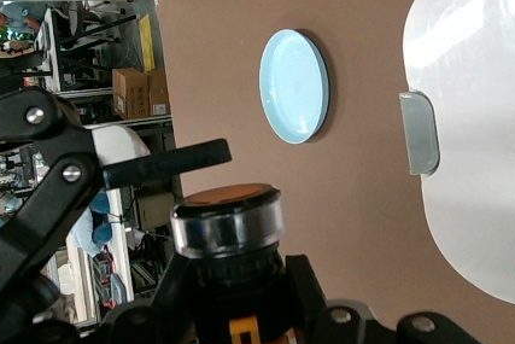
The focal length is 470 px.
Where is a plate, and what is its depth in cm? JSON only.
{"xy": [292, 69], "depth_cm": 77.0}
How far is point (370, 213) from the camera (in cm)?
65.6
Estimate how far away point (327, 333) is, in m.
0.107
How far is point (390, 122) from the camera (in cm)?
60.4
